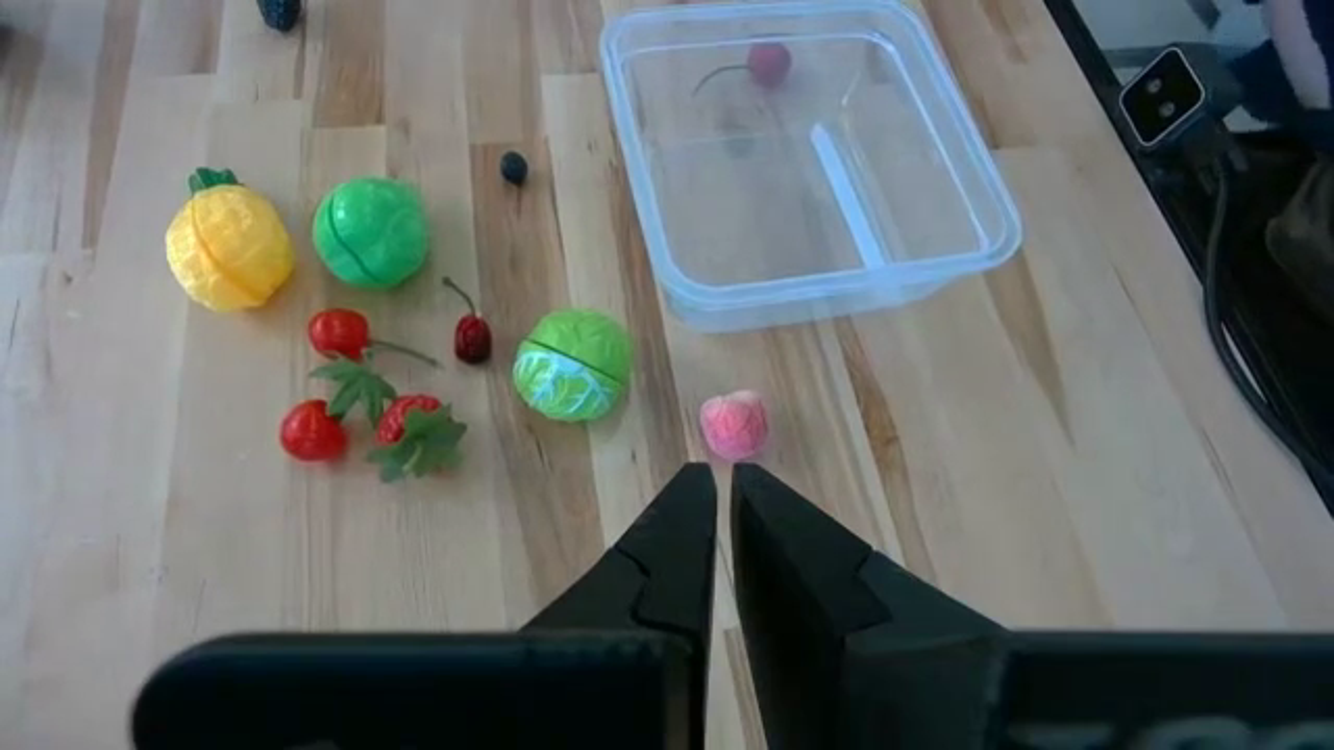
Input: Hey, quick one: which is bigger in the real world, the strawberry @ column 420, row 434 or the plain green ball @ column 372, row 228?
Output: plain green ball
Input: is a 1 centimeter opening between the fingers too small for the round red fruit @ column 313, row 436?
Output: Yep.
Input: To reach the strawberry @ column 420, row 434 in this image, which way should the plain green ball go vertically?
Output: down
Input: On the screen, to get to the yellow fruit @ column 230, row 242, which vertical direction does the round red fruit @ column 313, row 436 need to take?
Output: up
